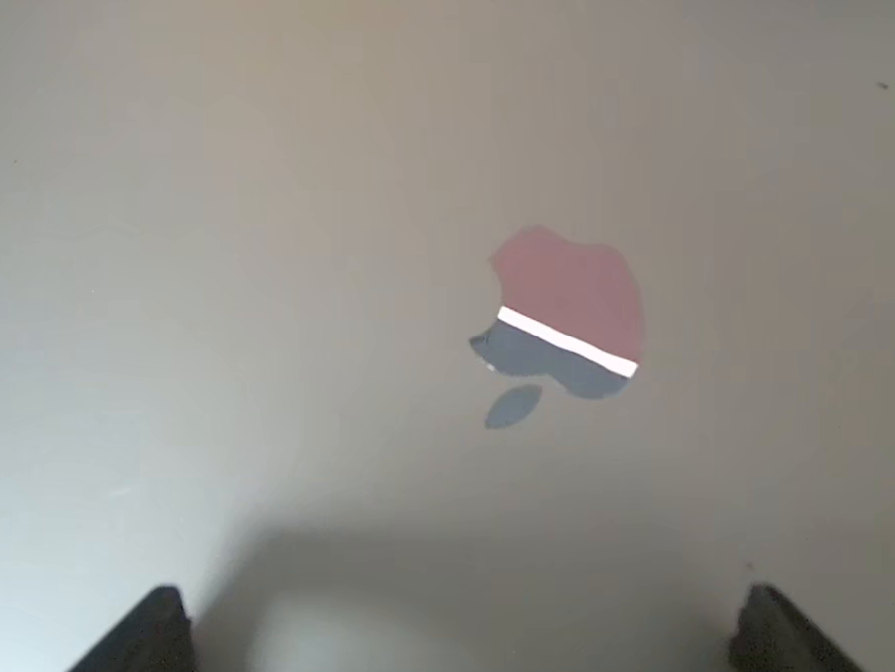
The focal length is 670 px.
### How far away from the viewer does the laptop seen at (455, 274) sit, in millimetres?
122 mm.

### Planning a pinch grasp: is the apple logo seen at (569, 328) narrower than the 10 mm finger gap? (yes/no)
no

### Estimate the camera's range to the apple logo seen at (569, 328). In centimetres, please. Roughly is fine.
Roughly 12 cm from the viewpoint.

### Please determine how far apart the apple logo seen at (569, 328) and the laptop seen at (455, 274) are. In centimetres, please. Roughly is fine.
The distance is about 2 cm.

